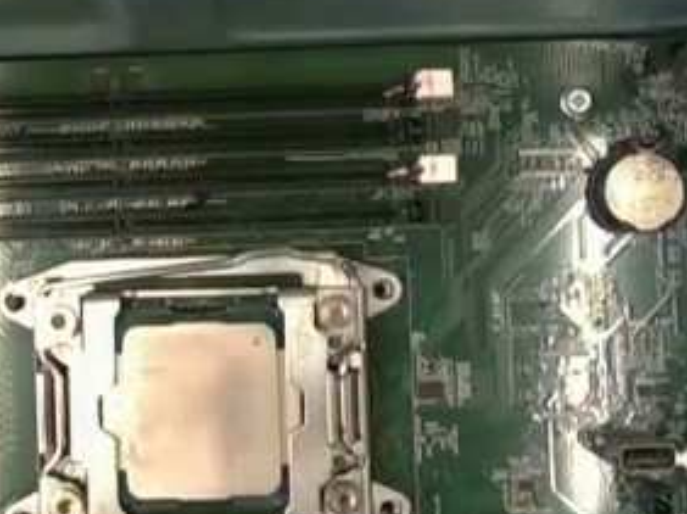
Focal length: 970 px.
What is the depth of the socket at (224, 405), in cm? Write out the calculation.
Actual size ≈ 8.2 cm
Endpoints: (38, 413), (366, 399)
Size in pixels = √((366 - 38)² + (413 - 399)²) = 328 px
Depth = focal length × actual size / size in pixels = 970 × 8.2 / 328 = 24.2 cm
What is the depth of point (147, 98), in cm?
24.9
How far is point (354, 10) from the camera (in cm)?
22.5
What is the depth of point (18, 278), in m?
0.250
